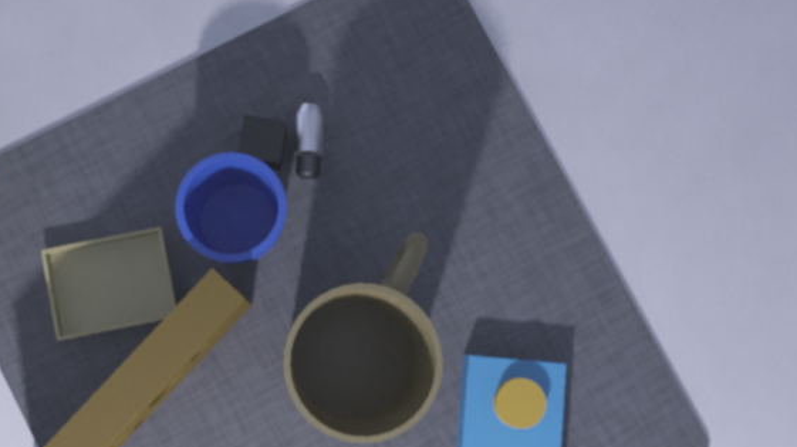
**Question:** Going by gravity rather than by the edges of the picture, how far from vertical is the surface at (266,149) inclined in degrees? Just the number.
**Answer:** 90

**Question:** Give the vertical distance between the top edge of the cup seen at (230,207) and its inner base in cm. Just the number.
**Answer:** 5.3

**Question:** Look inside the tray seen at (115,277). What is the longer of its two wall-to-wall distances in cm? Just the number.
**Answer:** 6.5

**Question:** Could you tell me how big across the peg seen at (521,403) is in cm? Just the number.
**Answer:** 2.7

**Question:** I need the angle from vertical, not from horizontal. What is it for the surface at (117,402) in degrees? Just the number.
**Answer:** 90

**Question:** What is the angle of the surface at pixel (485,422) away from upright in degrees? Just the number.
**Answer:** 90

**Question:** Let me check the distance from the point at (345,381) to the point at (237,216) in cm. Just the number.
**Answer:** 11.3

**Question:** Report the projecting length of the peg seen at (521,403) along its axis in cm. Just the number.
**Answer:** 0.8

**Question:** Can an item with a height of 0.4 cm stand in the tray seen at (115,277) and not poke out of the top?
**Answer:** yep

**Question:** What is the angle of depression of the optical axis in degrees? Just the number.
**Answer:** 81

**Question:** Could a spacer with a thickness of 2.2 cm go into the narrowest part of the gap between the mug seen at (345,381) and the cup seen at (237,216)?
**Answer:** yep

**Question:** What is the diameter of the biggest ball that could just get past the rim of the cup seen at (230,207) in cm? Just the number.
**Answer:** 4.9

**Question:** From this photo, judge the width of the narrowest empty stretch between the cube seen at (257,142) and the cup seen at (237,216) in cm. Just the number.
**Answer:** 0.7

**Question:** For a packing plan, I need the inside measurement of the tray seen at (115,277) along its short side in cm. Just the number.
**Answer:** 4.8

